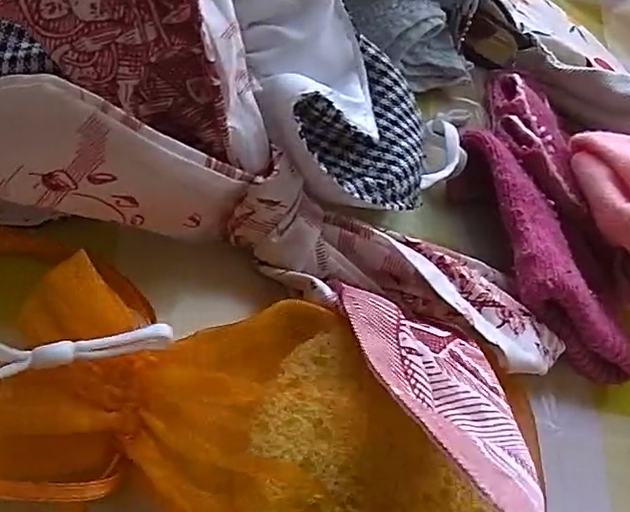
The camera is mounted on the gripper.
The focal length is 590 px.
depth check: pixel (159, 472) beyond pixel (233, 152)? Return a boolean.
false
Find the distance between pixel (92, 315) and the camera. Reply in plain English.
11.2 cm from the camera.
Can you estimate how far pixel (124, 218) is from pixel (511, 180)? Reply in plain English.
Close to 12.7 cm.
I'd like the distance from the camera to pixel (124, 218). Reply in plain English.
I'd say 12.7 cm.
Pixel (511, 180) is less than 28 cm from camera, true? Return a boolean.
true
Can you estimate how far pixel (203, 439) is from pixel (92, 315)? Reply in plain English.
About 3.4 cm, straight-line.
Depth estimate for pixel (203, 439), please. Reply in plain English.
Approximately 10.6 cm.
